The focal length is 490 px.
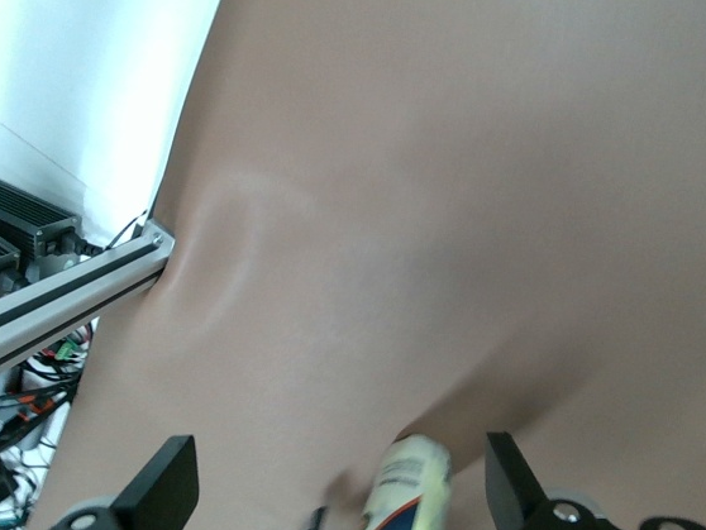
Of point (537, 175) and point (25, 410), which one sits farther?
point (25, 410)

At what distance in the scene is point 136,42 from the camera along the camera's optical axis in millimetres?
457

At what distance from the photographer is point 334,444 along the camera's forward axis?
556mm

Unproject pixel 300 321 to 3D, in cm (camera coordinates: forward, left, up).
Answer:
(51.1, 5.4, -5.9)

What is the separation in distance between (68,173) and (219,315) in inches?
8.86

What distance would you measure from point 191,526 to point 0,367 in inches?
17.41

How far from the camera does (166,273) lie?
0.536 meters

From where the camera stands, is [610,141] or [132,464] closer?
[610,141]

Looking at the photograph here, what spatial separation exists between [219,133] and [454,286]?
0.262m

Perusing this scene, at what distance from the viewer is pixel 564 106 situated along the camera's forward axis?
36.5 cm

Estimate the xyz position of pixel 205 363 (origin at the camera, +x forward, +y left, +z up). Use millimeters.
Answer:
(573, 170, -114)

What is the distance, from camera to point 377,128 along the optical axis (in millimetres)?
417

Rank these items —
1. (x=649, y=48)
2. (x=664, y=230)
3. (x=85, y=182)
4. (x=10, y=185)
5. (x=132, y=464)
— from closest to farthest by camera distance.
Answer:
(x=649, y=48)
(x=664, y=230)
(x=85, y=182)
(x=10, y=185)
(x=132, y=464)

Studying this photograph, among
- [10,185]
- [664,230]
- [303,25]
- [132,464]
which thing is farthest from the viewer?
[132,464]

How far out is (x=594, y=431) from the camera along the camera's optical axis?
0.456 meters

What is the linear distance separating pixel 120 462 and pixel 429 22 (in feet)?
2.238

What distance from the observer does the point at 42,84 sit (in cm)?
50.8

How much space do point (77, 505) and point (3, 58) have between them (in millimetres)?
642

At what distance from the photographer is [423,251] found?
445 mm

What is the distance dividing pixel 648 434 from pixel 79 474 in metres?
0.760

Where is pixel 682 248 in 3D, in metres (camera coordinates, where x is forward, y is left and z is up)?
(0.374, -0.261, 0.013)

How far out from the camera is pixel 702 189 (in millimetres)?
355

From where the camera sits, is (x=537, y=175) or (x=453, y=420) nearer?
(x=537, y=175)
